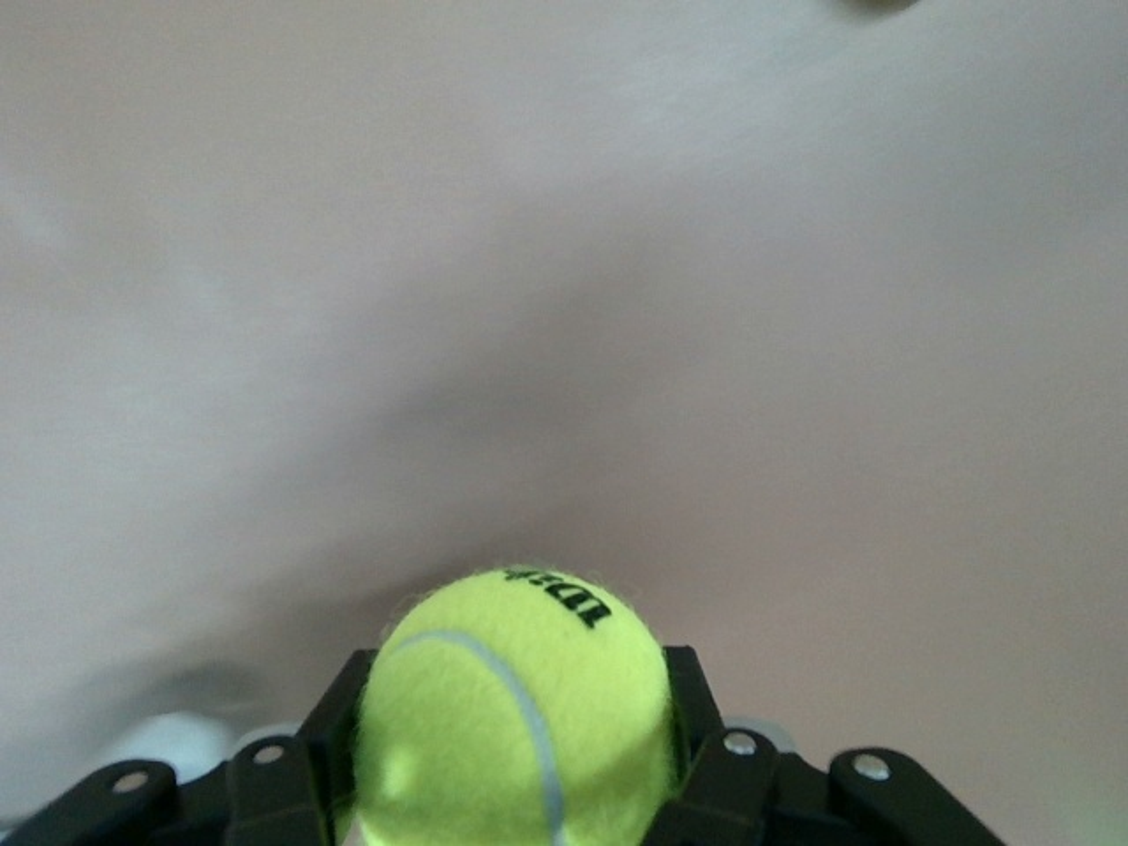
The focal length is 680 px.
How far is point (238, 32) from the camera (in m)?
0.374
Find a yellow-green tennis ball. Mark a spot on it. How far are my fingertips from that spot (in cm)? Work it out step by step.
Where the fingertips would meet: pixel (523, 674), depth ≈ 16.4 cm
Yellow-green tennis ball: pixel (515, 723), depth ≈ 12.2 cm
Forward = object depth - fingertip depth = 12.2 - 16.4 = -4.2 cm
Right of the fingertips ≈ 0.1 cm
Down from the fingertips ≈ -0.6 cm
Distance = √(forward² + right² + down²) = √((-4.2)² + 0.1² + (-0.6)²) = 4.2 cm
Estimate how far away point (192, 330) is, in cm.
44.1
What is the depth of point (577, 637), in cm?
13.5
